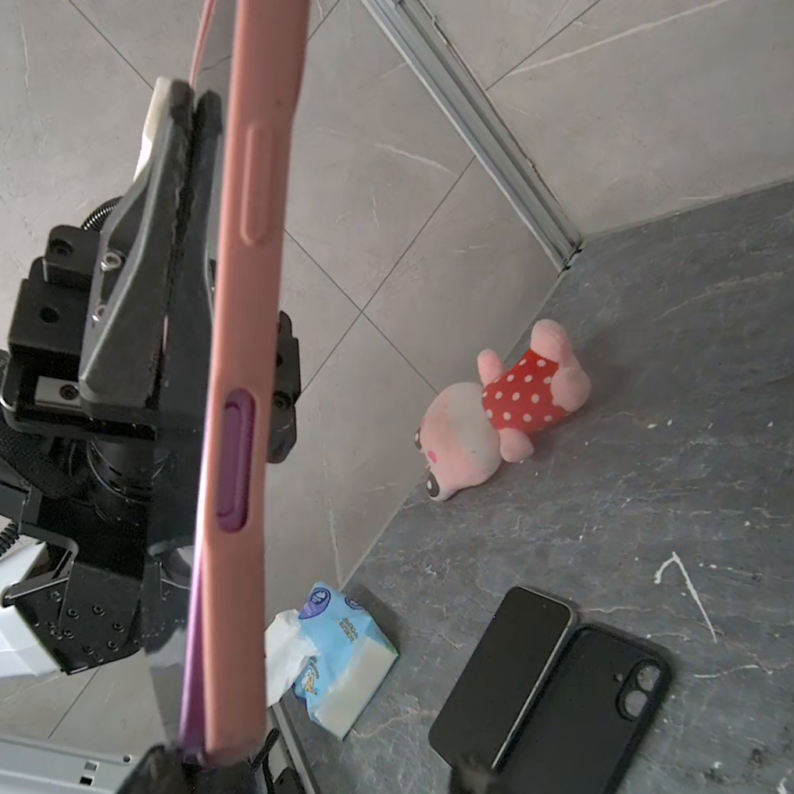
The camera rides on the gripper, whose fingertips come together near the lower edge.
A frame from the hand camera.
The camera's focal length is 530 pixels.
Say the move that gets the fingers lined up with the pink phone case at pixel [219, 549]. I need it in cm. 1.7 centimetres left and 4.0 centimetres up
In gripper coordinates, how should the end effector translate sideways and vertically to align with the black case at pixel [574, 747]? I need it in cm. 16.7 centimetres right and 22.2 centimetres down
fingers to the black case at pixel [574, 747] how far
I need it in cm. 32.7 centimetres
